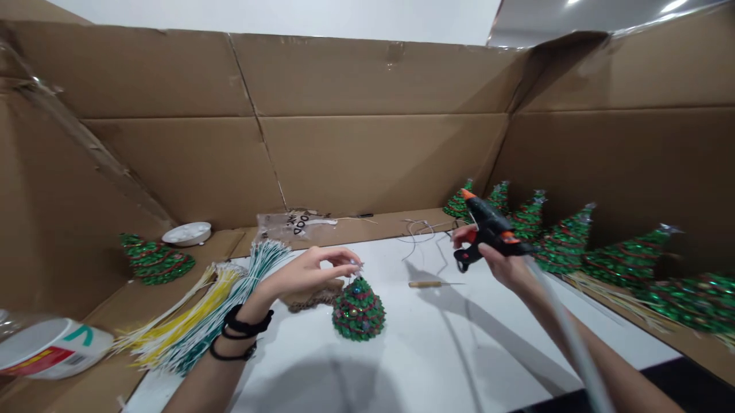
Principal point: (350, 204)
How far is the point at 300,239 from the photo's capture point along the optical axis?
0.578 metres

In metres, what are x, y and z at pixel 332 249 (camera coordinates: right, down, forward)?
(-0.026, 0.084, 0.255)

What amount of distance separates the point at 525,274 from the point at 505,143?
62.8cm

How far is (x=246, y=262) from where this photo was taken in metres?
0.492

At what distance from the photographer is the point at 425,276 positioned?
0.444 metres

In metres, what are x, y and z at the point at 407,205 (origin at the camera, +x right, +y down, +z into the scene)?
(0.231, 0.003, 0.734)

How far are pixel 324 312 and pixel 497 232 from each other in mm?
366

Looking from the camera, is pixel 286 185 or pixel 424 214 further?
pixel 424 214

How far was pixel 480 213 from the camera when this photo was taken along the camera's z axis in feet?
0.752

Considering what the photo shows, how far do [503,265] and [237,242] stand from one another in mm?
643

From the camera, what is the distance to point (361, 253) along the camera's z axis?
1.730 ft

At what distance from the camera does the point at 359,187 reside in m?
0.647

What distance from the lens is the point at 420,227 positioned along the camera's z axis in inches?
24.65

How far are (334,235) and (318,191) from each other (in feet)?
0.668

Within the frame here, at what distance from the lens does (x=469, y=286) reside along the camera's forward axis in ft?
1.351

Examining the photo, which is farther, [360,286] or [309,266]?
[360,286]

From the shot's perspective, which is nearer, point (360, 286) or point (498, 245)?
point (498, 245)

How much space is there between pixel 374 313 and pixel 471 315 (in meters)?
0.215

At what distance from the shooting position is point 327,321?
34.8cm

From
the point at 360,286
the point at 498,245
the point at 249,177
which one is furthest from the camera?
the point at 249,177

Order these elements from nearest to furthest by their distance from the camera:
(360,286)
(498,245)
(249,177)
(498,245), (360,286), (249,177)

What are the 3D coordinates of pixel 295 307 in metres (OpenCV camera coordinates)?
(-0.114, 0.282, 0.371)

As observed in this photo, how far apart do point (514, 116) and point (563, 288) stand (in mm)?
617
